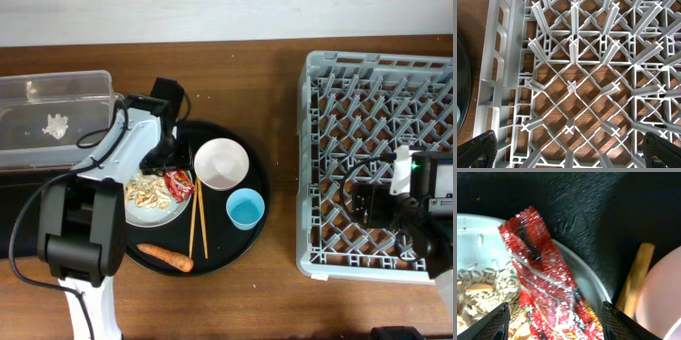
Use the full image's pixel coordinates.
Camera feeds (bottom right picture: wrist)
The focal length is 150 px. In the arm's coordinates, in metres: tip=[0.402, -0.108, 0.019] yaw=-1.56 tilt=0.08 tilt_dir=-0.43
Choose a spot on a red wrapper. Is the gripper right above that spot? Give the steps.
Red wrapper: pixel (542, 284)
Where the gripper would land: (555, 309)
Gap right in the picture ≈ -0.008 m
Gap up in the picture ≈ 0.022 m
Picture right, in the arm's axes = (cos(yaw), sin(yaw)) = (cos(-1.56), sin(-1.56)) = (0.011, -1.000)
Picture up, in the arm's axes = (-sin(yaw), cos(yaw)) = (1.000, 0.011)
Move = gap right × picture right + gap up × picture up = -0.008 × (0.011, -1.000) + 0.022 × (1.000, 0.011) = (0.022, 0.008) m
Target = tip + move = (0.402, -0.108) + (0.022, 0.008) = (0.424, -0.100) m
Distance to move = √(0.022² + 0.008²) = 0.023 m
Lined up (within 0.02 m)? 0.023 ≥ 0.02, so no
